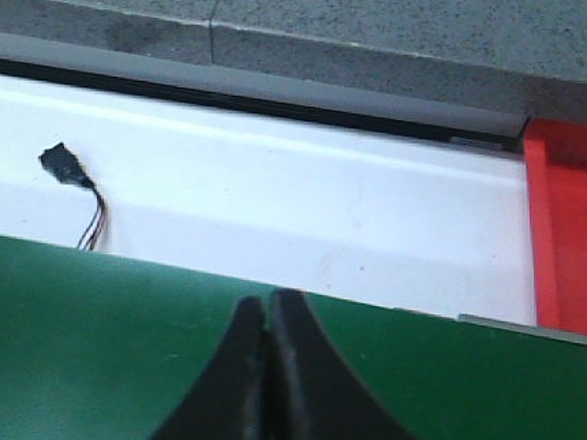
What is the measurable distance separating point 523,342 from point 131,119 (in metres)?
0.31

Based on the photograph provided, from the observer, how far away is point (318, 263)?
1.461 feet

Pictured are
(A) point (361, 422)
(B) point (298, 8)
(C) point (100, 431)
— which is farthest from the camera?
(B) point (298, 8)

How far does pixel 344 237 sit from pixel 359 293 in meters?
0.04

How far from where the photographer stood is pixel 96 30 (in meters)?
0.45

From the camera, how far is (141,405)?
1.058 ft

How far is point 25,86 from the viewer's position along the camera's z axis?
513mm

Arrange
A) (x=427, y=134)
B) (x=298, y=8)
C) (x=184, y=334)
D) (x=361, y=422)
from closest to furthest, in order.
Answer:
(x=361, y=422), (x=184, y=334), (x=298, y=8), (x=427, y=134)

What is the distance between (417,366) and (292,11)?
0.784 ft

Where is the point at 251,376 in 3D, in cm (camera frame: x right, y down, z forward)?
(-0.5, 2.0, 8.7)

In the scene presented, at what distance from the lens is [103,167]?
0.48m

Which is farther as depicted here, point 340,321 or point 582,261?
point 582,261

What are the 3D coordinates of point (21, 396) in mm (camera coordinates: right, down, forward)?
(-128, 83, 321)

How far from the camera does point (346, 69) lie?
441 mm

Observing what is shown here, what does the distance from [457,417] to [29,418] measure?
19.9cm

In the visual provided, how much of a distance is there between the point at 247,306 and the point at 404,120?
417 mm

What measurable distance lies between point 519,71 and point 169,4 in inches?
8.99

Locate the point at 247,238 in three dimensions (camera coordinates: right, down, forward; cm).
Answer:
(-3.1, 1.2, 45.2)

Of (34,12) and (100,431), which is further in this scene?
(34,12)

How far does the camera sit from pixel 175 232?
45.1 centimetres

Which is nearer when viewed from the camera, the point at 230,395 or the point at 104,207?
the point at 230,395

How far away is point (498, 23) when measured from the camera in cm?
44.2

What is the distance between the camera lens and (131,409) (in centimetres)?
32.1
